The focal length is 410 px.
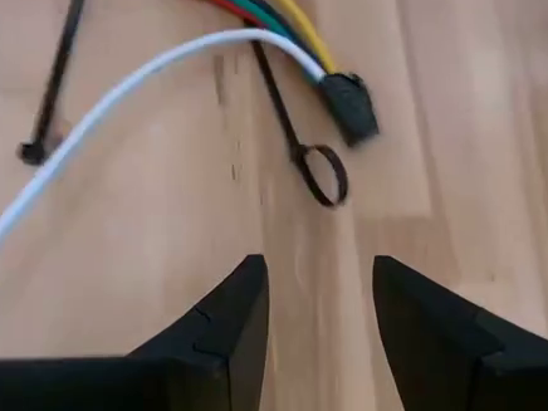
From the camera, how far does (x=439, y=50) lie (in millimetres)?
233

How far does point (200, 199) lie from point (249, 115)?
1.87 inches

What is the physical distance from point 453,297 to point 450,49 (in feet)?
0.67

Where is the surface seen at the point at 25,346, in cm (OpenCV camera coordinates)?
(-9.1, 5.2, 15.1)

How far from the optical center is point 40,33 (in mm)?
179

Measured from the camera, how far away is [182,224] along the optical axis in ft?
0.57

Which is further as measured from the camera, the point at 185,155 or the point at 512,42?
the point at 512,42

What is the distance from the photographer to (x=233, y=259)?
176 mm

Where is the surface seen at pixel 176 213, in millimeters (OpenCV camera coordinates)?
(-41, 3, 175)

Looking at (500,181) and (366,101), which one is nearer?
(366,101)

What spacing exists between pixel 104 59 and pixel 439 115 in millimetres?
172

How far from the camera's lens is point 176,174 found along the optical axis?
179 millimetres

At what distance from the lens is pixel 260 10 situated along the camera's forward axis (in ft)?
0.65

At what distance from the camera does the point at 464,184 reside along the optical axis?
21.5 centimetres

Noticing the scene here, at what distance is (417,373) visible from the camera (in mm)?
77

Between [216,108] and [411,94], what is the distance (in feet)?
0.35

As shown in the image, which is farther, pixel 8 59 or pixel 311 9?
pixel 311 9
